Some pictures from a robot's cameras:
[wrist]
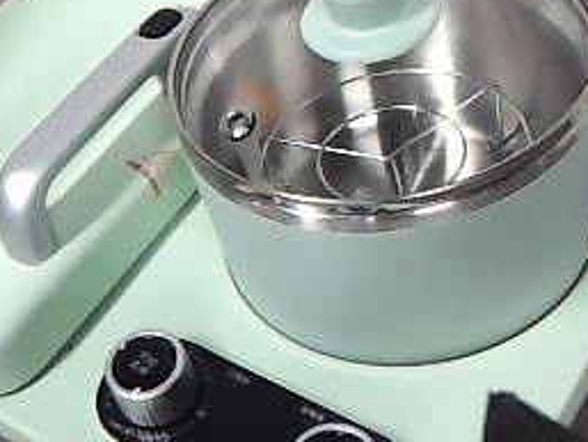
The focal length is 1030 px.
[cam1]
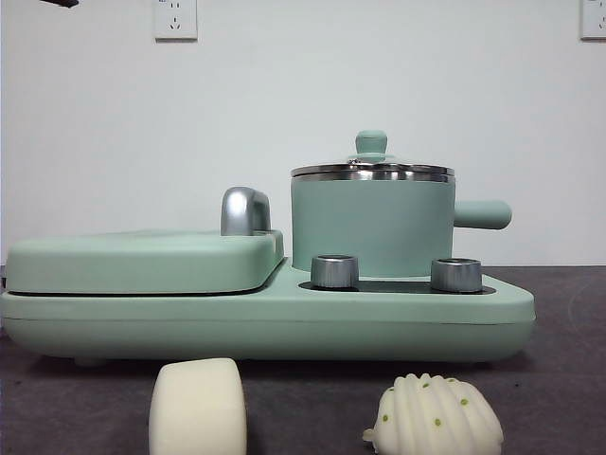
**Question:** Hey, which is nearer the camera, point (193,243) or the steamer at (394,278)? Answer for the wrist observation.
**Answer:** the steamer at (394,278)

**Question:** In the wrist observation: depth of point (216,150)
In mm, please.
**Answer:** 384 mm

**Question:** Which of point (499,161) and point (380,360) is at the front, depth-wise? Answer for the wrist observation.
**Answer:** point (499,161)

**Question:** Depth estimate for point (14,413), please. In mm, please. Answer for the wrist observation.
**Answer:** 416 mm

